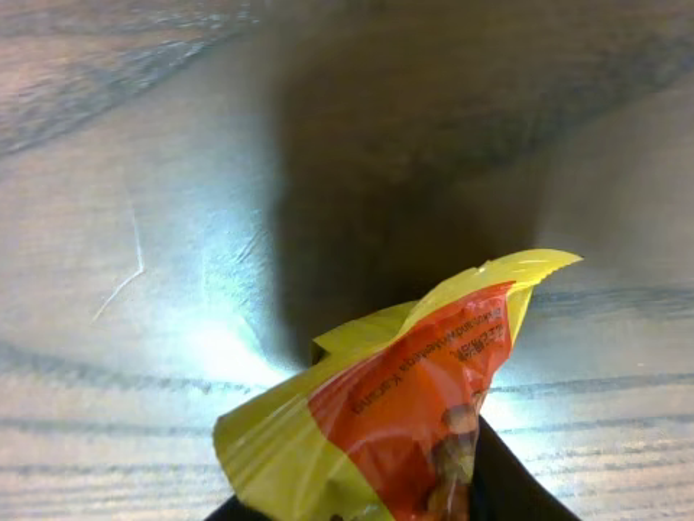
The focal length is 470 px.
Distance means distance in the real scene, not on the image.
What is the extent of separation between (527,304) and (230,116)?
0.213 ft

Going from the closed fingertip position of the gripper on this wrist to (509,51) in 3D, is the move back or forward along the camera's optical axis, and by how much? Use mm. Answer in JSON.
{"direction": "back", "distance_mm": 17}

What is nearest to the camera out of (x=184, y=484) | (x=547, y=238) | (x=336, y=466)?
(x=336, y=466)

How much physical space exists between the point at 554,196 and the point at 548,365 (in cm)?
3.7

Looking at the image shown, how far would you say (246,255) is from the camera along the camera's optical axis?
3.75 inches

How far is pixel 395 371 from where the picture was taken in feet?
0.241

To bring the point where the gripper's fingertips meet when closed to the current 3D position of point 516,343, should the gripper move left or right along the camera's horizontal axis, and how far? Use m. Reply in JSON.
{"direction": "right", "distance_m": 0.028}

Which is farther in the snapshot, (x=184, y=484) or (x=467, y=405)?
(x=184, y=484)

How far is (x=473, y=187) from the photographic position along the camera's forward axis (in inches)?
3.39

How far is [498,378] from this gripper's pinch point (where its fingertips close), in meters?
0.027

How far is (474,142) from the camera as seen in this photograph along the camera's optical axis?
83 millimetres

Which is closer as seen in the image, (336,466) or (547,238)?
(336,466)

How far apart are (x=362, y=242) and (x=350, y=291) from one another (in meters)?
0.011

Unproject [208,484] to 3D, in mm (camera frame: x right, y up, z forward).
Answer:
(-34, -55, 118)

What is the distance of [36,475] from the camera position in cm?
12.1

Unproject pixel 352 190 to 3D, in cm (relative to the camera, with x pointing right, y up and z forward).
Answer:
(0.1, 1.3, 8.9)

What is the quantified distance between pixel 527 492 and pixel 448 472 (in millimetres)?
13

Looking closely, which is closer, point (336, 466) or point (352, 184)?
point (336, 466)

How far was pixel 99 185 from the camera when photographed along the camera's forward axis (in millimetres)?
93

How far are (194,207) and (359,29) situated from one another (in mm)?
45

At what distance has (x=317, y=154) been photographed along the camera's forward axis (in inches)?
3.42

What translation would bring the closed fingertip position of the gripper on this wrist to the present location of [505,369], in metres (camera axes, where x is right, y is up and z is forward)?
(0.027, 0.011, 0.005)

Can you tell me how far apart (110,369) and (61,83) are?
5.9 centimetres

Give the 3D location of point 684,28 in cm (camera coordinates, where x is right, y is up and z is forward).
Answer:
(5.7, 3.9, 7.4)

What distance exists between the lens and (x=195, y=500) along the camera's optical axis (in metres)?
0.120

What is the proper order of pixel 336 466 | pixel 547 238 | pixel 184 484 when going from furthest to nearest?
pixel 184 484 > pixel 547 238 > pixel 336 466

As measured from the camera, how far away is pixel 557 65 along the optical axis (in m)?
0.077
